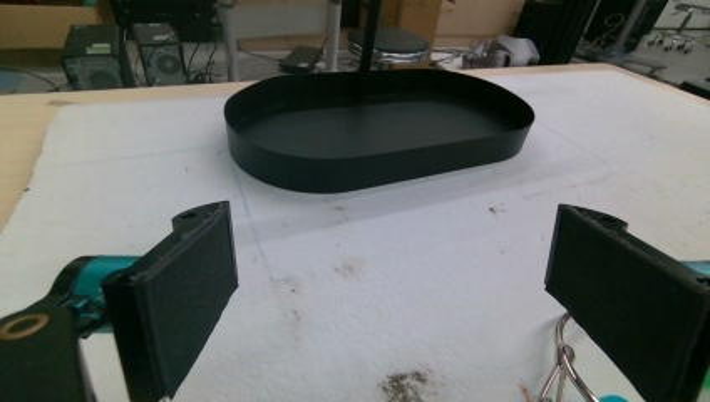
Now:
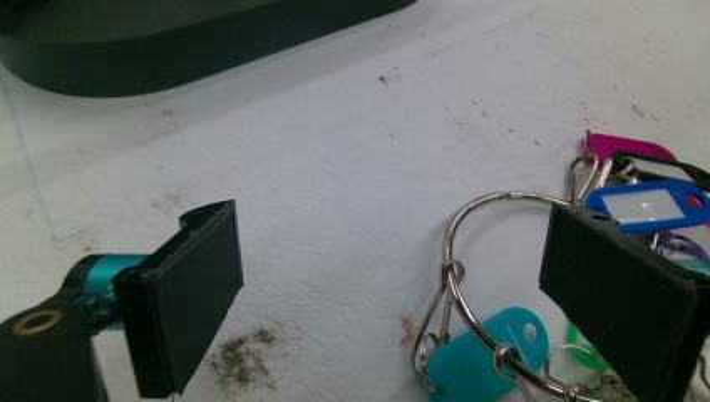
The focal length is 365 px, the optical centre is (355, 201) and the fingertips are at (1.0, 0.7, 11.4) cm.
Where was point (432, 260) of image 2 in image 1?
[542, 349]
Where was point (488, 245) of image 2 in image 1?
[587, 345]
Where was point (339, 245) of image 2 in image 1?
[469, 323]
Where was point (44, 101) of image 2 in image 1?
[260, 188]
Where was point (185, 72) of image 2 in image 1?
[353, 184]
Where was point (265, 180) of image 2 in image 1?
[411, 266]
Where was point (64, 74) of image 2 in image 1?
[272, 171]
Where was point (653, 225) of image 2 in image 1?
out of view
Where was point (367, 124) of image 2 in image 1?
[483, 240]
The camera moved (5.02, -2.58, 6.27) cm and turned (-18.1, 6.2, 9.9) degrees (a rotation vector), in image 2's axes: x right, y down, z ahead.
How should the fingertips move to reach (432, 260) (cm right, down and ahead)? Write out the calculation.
Match in image 1: (542, 349)
Lens distortion: small
Without the rotation = (542, 349) rotated by (18.1, -6.2, -9.9) degrees = (496, 196)
Shift in x = 496 - 432 = 64 px
Pixels from centre = 496 - 355 = 141 px
Depth = (focal length * move right - pixels from centre * move ahead) / shift = (365 * 5.02 - 141 * 6.27) / 64 = (1832.3 - 884.07) / 64 = 948.23 / 64 = 14.8 cm
Right of the camera = (x - centre x) * depth / focal length = (432 - 355) * 14.8 / 365 = 3.1 cm
Down from the camera = (y - centre y) * depth / focal length = (260 - 201) * 14.8 / 365 = 2.4 cm
From the fingertips = (right, down, depth) - fingertips = (3.1, 2.4, 14.8) - (1.0, 0.7, 11.4) = (2.1, 1.7, 3.4) cm
Between the fingers? no
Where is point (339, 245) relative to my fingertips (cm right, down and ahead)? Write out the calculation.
Match in image 1: (469, 323)
Lens distortion: small
Without the rotation = (469, 323) rotated by (18.1, -6.2, -9.9) degrees = (431, 186)
Shift in x = 431 - 339 = 92 px
Pixels from centre = 431 - 355 = 76 px
Depth = (focal length * move right - pixels from centre * move ahead) / shift = (365 * 5.02 - 76 * 6.27) / 92 = (1832.3 - 476.52) / 92 = 1355.78 / 92 = 14.7 cm
Right of the camera = (x - centre x) * depth / focal length = (339 - 355) * 14.7 / 365 = -0.6 cm
Down from the camera = (y - centre y) * depth / focal length = (245 - 201) * 14.7 / 365 = 1.8 cm
From the fingertips = (right, down, depth) - fingertips = (-0.6, 1.8, 14.7) - (1.0, 0.7, 11.4) = (-1.6, 1.1, 3.3) cm
Between the fingers? no
